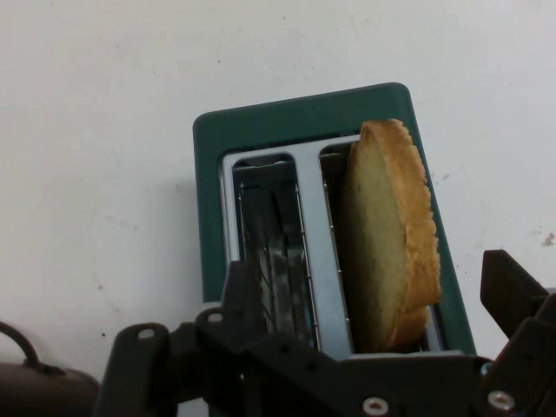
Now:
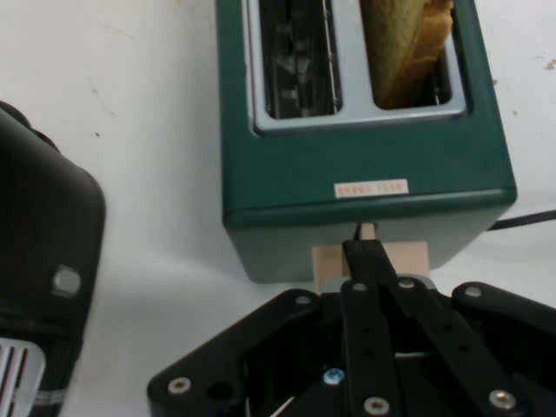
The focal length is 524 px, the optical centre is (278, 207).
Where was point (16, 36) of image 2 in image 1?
[25, 233]
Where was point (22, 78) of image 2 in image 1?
[31, 277]
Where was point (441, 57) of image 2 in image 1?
[423, 335]
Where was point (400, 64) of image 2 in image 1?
[384, 337]
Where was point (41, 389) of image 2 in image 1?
out of view
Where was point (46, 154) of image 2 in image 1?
[48, 398]
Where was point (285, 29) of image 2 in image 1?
[278, 244]
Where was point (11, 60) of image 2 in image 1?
[21, 259]
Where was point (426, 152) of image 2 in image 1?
out of view
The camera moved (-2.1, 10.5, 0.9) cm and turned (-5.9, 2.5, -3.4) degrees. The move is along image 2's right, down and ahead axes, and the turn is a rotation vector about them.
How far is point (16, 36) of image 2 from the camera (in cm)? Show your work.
Same point in image 1: (25, 233)
Lens distortion: small
With the camera's turn undone = (25, 233) rotated by (5.9, -2.5, 3.4) degrees = (-4, 163)
Parallax in y = 163 − 36 = 127 px
Pixels from centre = 163 − 207 = -44 px
Depth = (focal length × move down − pixels from centre × move ahead) / parallax = (524 × 10.5 − (-44) × 0.9) / 127 = (5502 − (-39.6)) / 127 = 5541.6 / 127 = 43.6 cm
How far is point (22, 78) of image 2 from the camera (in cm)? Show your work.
Same point in image 1: (31, 277)
Lens distortion: small
With the camera's turn undone = (31, 277) rotated by (5.9, -2.5, 3.4) degrees = (2, 208)
Parallax in y = 208 − 78 = 130 px
Pixels from centre = 208 − 207 = 1 px
Depth = (focal length × move down − pixels from centre × move ahead) / parallax = (524 × 10.5 − 1 × 0.9) / 130 = (5502 − 0.9) / 130 = 5501.1 / 130 = 42.3 cm
